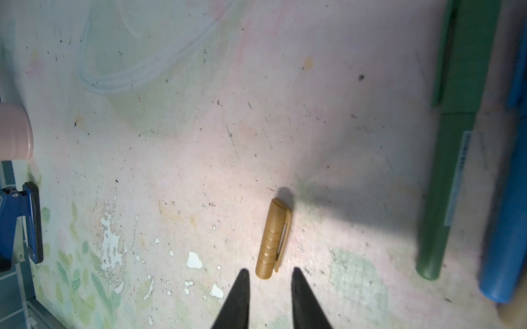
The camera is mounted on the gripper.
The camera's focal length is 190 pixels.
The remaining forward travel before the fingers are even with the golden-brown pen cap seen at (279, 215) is 1.5 inches.
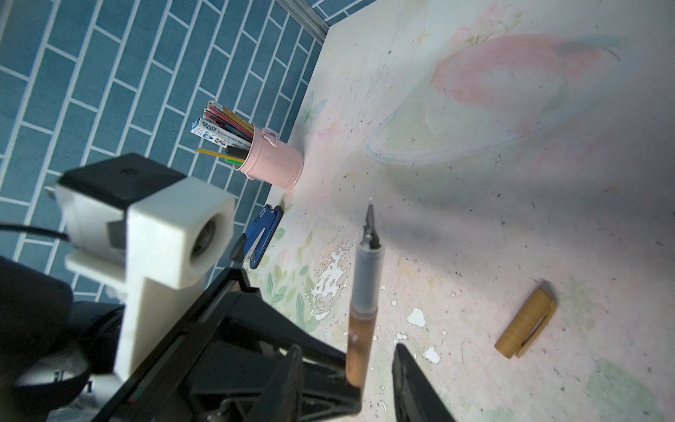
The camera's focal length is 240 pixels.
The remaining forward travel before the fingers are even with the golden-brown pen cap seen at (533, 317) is 2.8 inches.
